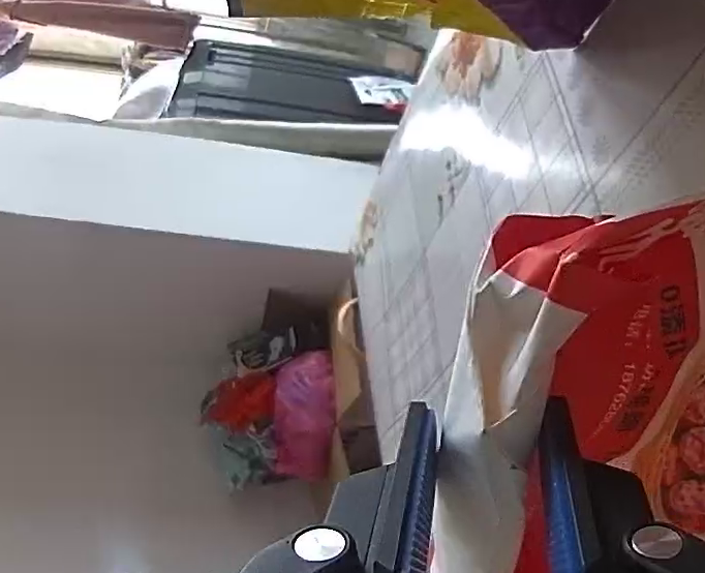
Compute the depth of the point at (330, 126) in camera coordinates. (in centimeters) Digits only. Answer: 148.1
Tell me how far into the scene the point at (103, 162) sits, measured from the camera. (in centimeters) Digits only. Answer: 126.4
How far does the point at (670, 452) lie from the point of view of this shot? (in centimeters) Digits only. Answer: 13.2
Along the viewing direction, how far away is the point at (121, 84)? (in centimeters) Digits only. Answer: 227.1
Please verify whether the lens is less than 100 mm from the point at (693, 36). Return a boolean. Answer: False
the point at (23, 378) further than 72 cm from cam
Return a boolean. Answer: True
